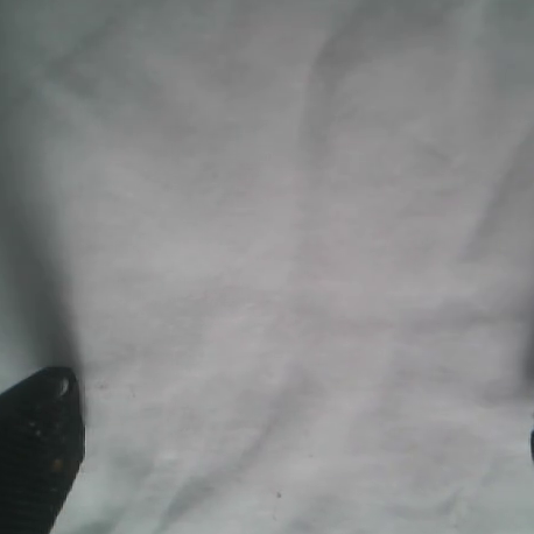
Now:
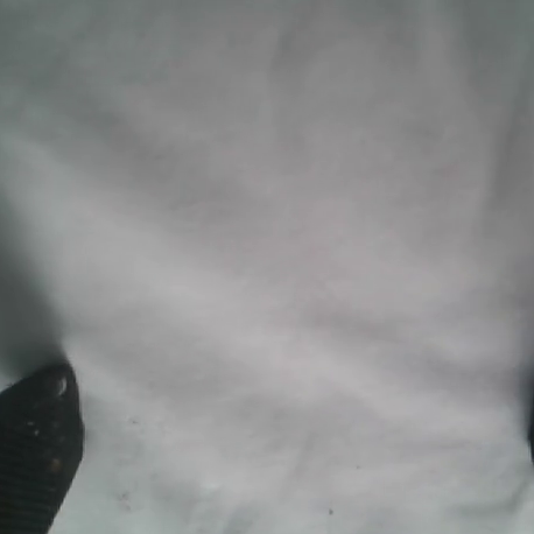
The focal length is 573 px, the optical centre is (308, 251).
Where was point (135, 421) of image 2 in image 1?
[106, 383]
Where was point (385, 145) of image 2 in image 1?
[398, 160]
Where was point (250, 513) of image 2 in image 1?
[201, 487]
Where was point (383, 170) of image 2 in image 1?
[391, 183]
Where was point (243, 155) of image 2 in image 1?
[266, 145]
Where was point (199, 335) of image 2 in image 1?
[188, 308]
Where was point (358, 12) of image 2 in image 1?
[398, 35]
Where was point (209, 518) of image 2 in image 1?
[160, 487]
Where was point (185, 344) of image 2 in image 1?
[172, 315]
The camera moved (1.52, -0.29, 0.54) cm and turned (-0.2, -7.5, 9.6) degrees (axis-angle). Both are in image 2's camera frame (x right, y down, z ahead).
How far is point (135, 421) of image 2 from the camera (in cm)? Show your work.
In image 1: (106, 383)
Lens distortion: small
Corrected for the turn = (106, 383) rotated by (0.2, 7.5, -9.6) degrees = (210, 401)
Shift in x = 210 − 135 = 75 px
Pixels from centre = 210 − 308 = -98 px
Depth = (focal length × move right − pixels from centre × move ahead) ÷ shift = (573 × 1.52 − (-98) × 0.54) ÷ 75 = (870.96 − (-52.92)) ÷ 75 = 923.88 ÷ 75 = 12.3 cm
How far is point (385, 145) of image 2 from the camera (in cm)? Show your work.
In image 1: (398, 160)
Lens distortion: small
Corrected for the turn = (398, 160) rotated by (0.2, 7.5, -9.6) degrees = (459, 135)
Shift in x = 459 − 385 = 74 px
Pixels from centre = 459 − 308 = 151 px
Depth = (focal length × move right − pixels from centre × move ahead) ÷ shift = (573 × 1.52 − 151 × 0.54) ÷ 74 = (870.96 − 81.54) ÷ 74 = 789.42 ÷ 74 = 10.7 cm
